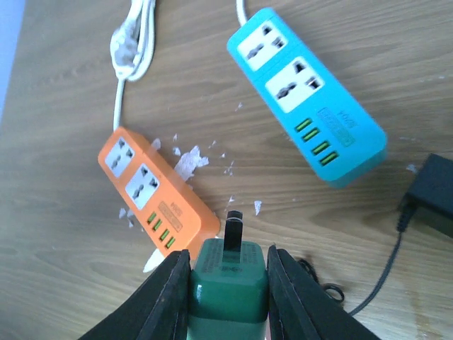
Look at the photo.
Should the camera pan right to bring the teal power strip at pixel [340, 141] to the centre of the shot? Yes
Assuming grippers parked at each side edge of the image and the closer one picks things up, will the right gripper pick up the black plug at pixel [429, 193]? Yes
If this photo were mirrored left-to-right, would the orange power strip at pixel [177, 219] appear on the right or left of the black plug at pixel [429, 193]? Right
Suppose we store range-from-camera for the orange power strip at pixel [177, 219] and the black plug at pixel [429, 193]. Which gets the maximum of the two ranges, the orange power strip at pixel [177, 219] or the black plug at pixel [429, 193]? The orange power strip
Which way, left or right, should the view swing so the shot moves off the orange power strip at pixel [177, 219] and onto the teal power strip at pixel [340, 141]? Right
